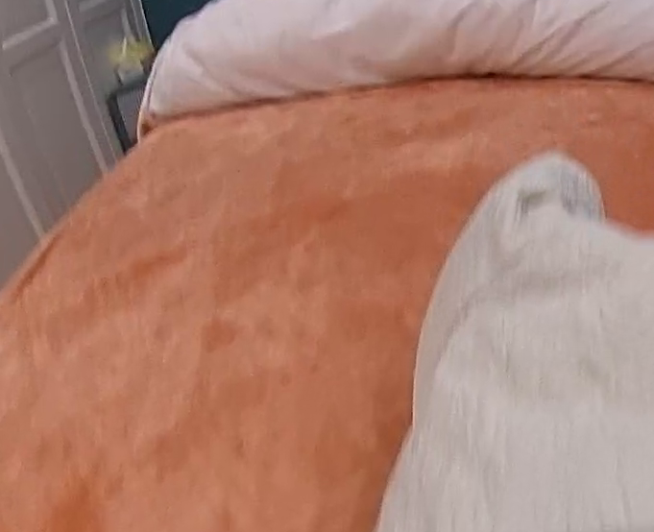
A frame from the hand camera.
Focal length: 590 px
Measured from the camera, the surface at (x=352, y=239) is 543 millimetres away.
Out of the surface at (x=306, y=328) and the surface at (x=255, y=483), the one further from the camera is the surface at (x=306, y=328).
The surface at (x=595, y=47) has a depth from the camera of 788 millimetres.
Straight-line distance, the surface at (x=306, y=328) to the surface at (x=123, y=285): 245 millimetres.
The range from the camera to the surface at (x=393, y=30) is 893 millimetres.
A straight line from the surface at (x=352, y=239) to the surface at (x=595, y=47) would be 533 millimetres long.
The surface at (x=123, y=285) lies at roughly 590 millimetres from the camera.
